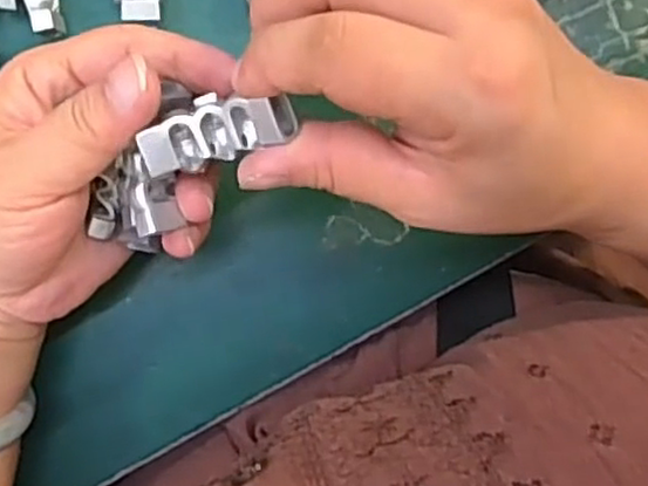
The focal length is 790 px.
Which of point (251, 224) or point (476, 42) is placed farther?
point (251, 224)

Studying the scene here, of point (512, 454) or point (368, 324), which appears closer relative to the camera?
point (512, 454)

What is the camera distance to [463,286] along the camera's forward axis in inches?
13.16

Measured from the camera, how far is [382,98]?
0.19m

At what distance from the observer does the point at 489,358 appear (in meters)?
0.26

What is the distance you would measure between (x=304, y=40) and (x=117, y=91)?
5.7cm

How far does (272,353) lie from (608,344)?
0.421 feet

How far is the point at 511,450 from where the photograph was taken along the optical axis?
21.6 cm

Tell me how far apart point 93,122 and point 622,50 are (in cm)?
22.1

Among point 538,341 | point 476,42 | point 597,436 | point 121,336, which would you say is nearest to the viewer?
point 476,42

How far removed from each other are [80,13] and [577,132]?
0.20 m

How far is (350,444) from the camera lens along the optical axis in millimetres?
240

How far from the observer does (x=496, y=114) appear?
7.51 inches

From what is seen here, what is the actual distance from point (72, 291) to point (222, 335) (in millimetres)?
69

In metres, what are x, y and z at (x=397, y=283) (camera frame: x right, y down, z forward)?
(0.030, 0.016, 0.322)

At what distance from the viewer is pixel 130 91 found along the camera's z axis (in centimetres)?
21.3

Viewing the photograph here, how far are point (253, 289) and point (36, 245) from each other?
103 millimetres

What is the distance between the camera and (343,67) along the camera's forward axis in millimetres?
188

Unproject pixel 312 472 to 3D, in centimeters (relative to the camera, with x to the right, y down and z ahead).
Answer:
(-0.4, 6.7, 23.5)

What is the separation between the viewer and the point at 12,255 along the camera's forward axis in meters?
0.23

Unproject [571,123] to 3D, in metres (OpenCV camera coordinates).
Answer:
(0.064, -0.031, 0.207)

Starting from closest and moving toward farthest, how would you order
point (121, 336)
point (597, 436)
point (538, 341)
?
1. point (597, 436)
2. point (538, 341)
3. point (121, 336)

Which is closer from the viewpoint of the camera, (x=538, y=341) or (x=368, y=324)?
(x=538, y=341)
